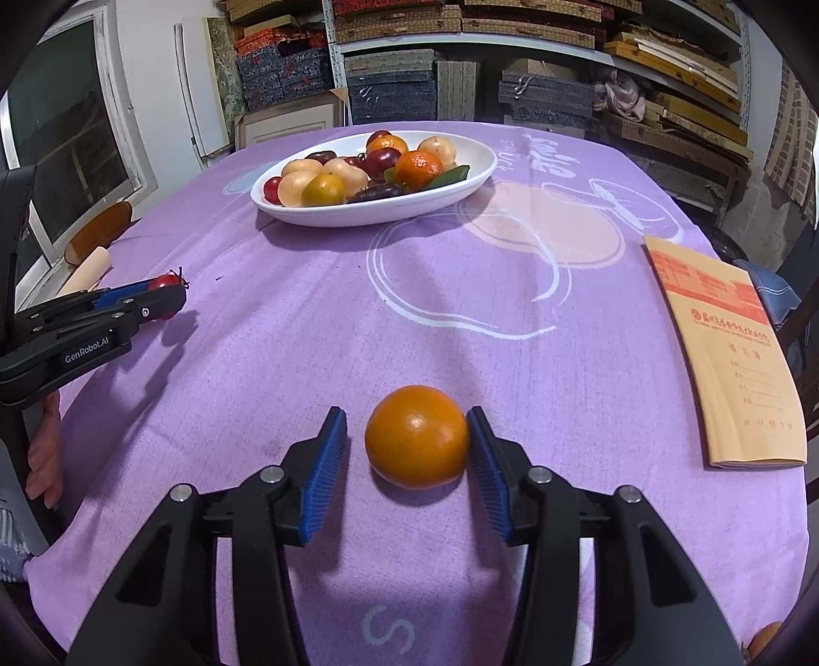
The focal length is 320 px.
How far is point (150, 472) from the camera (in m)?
0.123
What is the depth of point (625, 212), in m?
0.269
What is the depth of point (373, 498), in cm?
11.8
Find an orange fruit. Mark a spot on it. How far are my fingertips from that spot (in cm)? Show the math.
Where the fingertips would meet: at (406, 425), depth ≈ 12.9 cm
Orange fruit: at (416, 435), depth ≈ 10.0 cm
Ahead = object depth - fingertip depth = 10.0 - 12.9 = -2.9 cm
Right of the fingertips ≈ 0.3 cm
Down from the fingertips ≈ -0.5 cm
Straight-line distance = sqrt(ahead^2 + right^2 + down^2) = sqrt((-2.9)^2 + 0.3^2 + (-0.5)^2) = 3.0 cm
